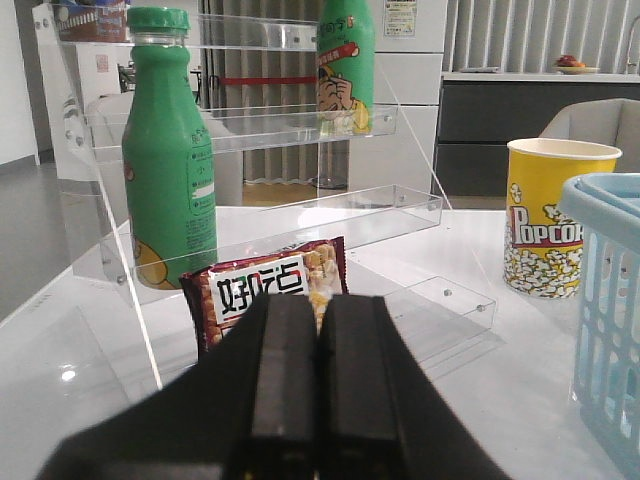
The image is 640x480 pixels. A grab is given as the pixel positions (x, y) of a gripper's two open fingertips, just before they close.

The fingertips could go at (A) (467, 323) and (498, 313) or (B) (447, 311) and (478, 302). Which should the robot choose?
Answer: A

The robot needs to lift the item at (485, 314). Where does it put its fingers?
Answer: [[457, 312], [511, 326]]

